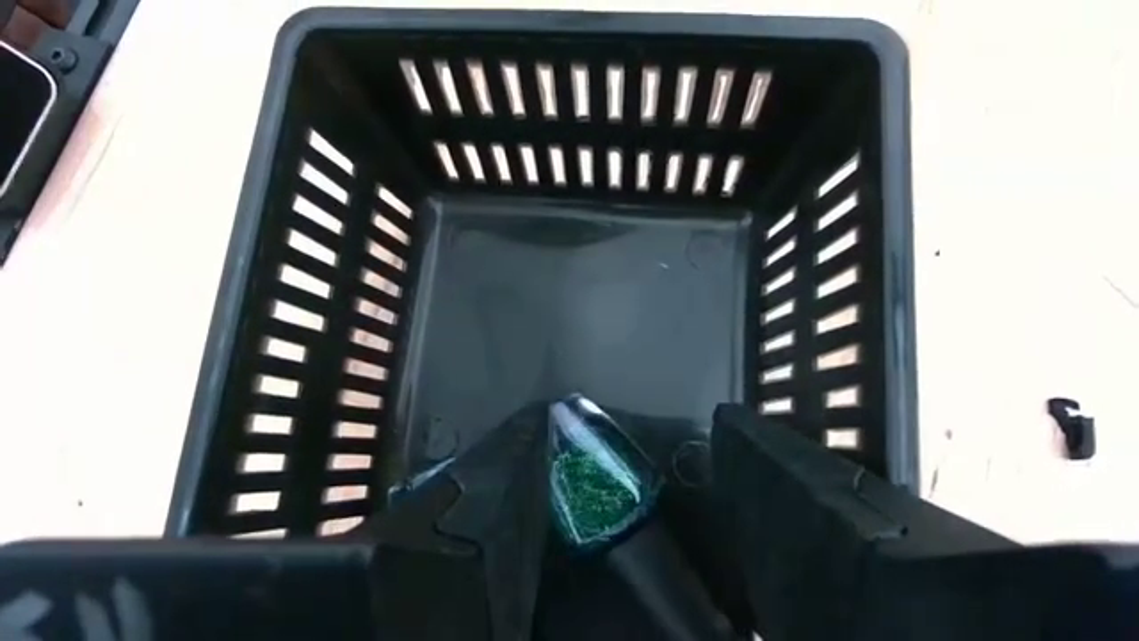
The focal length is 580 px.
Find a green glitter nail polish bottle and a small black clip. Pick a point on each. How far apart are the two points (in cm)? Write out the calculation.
Green glitter nail polish bottle: at (597, 479), depth ~ 12.2 cm
Small black clip: at (1068, 428), depth ~ 13.0 cm
Gap in the image plane ~ 10.8 cm
Depth gap = 13.0 - 12.2 = 0.8 cm
Total distance = sqrt(gap in the image plane**2 + depth gap**2) = sqrt(10.8**2 + 0.8**2) = 10.8 cm
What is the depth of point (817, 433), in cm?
10.5
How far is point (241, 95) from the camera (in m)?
0.171
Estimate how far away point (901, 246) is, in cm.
8.7
